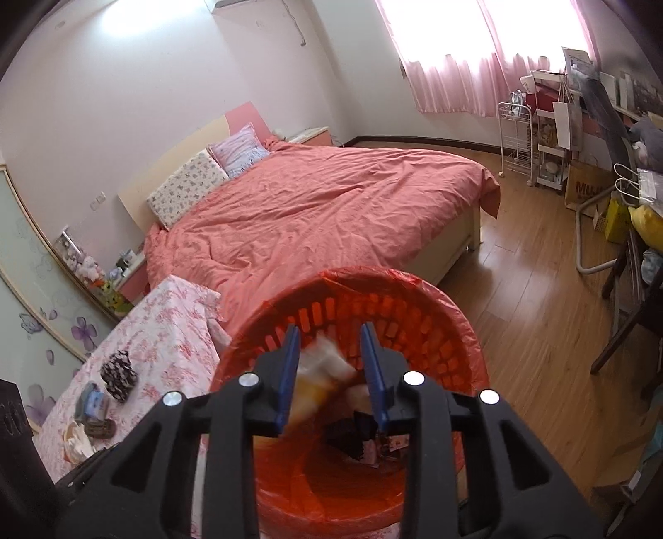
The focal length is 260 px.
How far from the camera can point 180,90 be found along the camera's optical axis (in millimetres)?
1575

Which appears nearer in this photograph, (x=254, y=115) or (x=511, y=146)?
(x=511, y=146)

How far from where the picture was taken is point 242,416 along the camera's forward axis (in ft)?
0.21

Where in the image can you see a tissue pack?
(93,404)

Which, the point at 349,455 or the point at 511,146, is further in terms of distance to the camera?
the point at 511,146

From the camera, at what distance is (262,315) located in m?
0.30

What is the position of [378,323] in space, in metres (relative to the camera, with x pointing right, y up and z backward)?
(0.065, -0.071, -0.336)

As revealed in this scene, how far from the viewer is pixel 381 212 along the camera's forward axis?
792 mm

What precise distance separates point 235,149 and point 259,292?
1786 mm

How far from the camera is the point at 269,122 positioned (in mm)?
2244

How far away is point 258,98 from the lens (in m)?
2.06

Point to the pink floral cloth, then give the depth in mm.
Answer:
(165, 324), 361 mm

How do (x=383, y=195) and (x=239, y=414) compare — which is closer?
(x=239, y=414)

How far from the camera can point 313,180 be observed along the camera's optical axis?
1.25 metres

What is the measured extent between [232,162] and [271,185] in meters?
0.82

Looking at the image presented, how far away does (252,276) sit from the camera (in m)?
0.81

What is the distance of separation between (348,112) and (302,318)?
3.14 meters

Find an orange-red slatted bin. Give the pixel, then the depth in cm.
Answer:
(460, 319), 20.4 cm

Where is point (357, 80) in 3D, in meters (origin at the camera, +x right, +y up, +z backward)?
(0.309, 2.128, -2.250)

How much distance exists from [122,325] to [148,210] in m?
1.85
